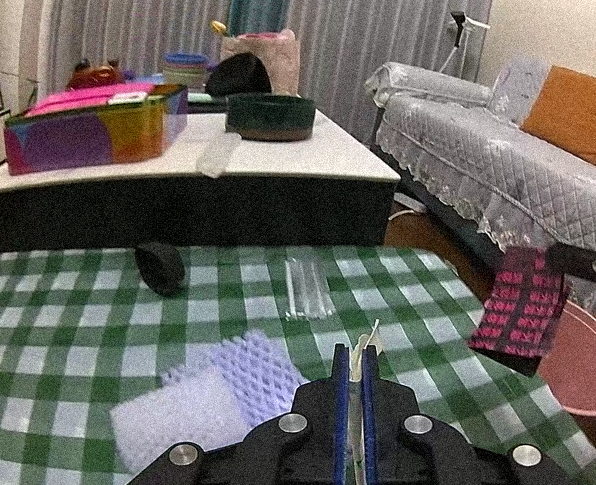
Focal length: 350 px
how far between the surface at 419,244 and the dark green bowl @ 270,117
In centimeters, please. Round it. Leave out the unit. 83
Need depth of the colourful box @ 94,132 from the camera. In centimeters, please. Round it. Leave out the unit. 36
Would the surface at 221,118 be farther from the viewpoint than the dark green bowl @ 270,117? yes
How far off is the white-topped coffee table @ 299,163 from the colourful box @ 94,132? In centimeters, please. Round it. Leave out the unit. 26
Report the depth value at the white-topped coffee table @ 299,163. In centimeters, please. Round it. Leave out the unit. 43
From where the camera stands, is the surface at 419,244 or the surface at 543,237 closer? surface at 543,237
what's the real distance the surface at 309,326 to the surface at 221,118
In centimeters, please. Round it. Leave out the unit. 49
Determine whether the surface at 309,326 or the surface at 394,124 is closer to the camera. surface at 309,326
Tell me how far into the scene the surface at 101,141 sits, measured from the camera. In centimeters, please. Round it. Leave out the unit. 37
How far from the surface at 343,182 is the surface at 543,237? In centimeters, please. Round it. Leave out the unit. 63
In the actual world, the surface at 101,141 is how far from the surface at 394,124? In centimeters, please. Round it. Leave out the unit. 146
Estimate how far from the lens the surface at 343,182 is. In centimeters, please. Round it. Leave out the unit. 41
